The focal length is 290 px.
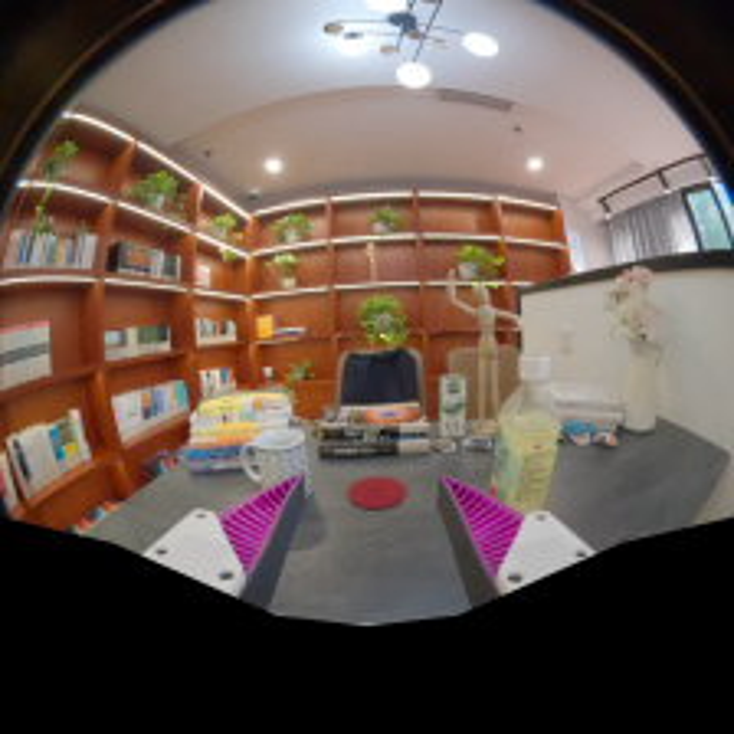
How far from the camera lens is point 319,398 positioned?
8.892 ft

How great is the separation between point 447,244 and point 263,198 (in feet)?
6.06

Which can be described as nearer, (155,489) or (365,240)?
(155,489)

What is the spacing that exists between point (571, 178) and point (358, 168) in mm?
2025

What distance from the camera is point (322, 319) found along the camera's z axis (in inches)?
104.63

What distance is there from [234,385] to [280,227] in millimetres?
1541

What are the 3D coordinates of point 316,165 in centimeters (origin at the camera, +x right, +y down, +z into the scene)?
(-43.9, -166.8, 192.8)

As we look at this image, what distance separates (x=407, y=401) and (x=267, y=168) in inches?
85.36

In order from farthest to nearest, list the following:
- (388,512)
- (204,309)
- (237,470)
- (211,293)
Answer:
(204,309) → (211,293) → (237,470) → (388,512)

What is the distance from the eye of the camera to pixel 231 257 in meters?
2.14

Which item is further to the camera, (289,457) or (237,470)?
(237,470)

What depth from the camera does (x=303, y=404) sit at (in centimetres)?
273.6

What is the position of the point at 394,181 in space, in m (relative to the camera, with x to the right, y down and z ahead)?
(0.240, -1.694, 2.244)

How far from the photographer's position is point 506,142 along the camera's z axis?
1.46m

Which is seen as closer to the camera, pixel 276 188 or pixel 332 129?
pixel 332 129

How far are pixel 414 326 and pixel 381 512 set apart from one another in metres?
2.35

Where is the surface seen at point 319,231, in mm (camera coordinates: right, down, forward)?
(-474, -1288, 2508)

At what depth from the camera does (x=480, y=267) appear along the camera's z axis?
228.0 cm

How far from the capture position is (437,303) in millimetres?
2566

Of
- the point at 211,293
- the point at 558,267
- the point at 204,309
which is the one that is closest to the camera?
the point at 211,293

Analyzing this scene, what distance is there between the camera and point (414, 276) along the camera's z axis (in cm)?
251.0

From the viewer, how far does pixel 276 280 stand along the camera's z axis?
2631mm

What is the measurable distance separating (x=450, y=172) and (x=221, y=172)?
1.99 m
